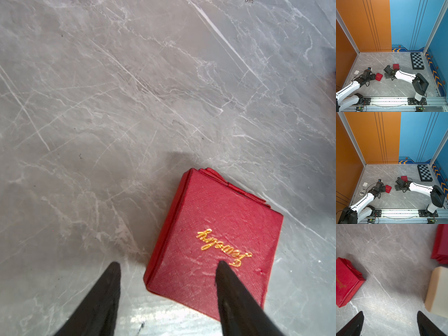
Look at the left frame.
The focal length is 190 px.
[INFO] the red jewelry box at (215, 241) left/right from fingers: 3.3 cm right.
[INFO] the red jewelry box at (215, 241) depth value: 13.8 cm.
